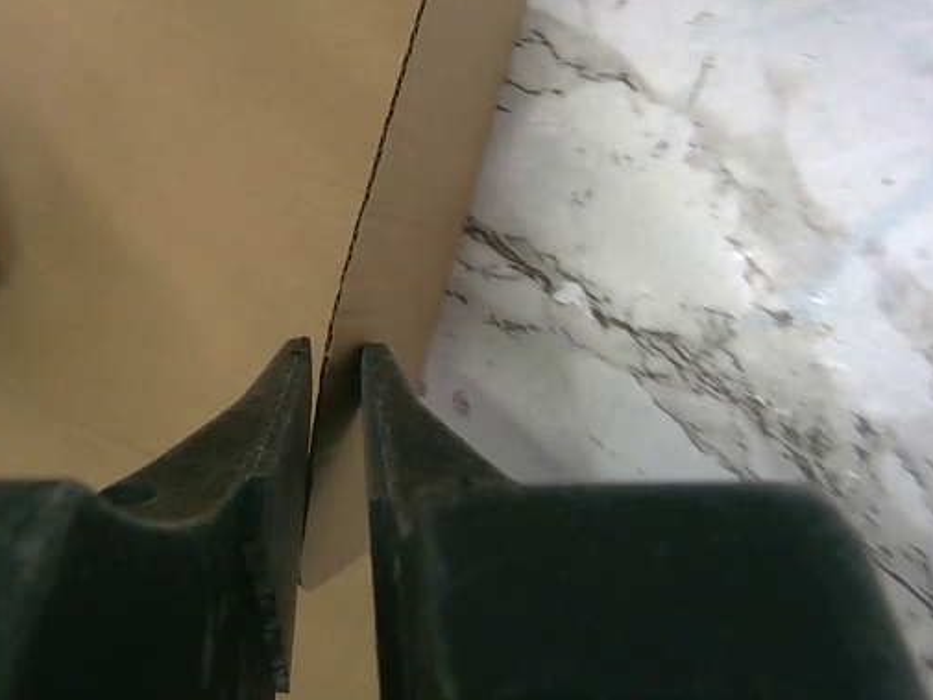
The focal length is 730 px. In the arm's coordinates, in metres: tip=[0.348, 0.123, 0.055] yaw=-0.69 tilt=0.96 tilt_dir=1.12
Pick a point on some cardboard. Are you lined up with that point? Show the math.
Cardboard: at (202, 47)
Where the gripper would land, going straight down: (345, 359)
Offset right in the image: about -0.057 m
Offset up in the image: about 0.086 m
Image right, in the arm's axes = (cos(yaw), sin(yaw)) = (cos(-0.69), sin(-0.69)) = (0.771, -0.637)
Image up, in the arm's axes = (-sin(yaw), cos(yaw)) = (0.637, 0.771)
Move = offset right * image right + offset up * image up = -0.057 * (0.771, -0.637) + 0.086 * (0.637, 0.771) = (0.011, 0.103) m
New position = tip + move = (0.348, 0.123) + (0.011, 0.103) = (0.359, 0.226) m
Length of the move = sqrt(0.011^2 + 0.103^2) = 0.104 m
Lined up (within 0.02 m)? 0.104 >= 0.02, so no
